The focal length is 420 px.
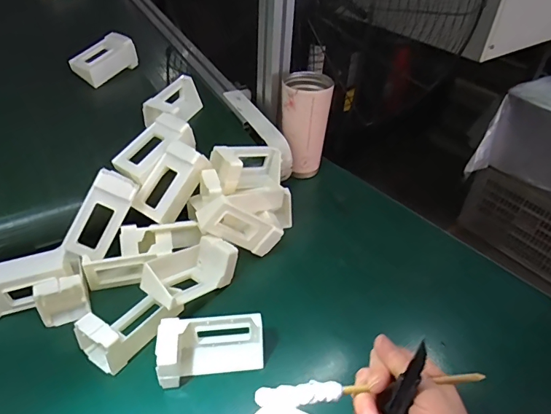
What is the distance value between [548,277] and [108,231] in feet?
5.439

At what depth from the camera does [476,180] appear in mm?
1638

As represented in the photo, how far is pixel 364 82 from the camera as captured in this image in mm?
2150

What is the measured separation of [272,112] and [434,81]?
1.597 m

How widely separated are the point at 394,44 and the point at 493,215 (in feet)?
2.741

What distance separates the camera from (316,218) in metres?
0.661

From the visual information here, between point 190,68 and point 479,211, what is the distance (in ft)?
4.493

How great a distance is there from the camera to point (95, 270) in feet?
1.658

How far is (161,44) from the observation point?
33.58 inches

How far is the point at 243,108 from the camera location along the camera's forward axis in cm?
69.7

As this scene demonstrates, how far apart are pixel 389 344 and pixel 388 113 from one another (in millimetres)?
2150

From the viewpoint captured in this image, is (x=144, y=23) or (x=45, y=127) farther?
(x=144, y=23)

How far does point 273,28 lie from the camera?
0.641 meters

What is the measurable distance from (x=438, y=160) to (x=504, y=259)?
0.945 metres

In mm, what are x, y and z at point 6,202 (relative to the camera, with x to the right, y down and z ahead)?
(-329, -6, 511)

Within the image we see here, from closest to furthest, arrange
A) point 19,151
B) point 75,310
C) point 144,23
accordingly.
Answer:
point 75,310, point 19,151, point 144,23

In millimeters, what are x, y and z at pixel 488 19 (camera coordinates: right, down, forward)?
(566, -498, 1107)

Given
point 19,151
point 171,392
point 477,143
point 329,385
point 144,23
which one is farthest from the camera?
point 477,143

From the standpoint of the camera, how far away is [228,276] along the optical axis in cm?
52.5

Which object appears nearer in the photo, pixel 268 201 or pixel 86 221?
pixel 86 221

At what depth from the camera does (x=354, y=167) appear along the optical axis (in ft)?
8.977

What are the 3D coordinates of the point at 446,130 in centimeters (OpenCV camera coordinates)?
(98.3, -44.2, 239.9)

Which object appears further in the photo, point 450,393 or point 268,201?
point 268,201
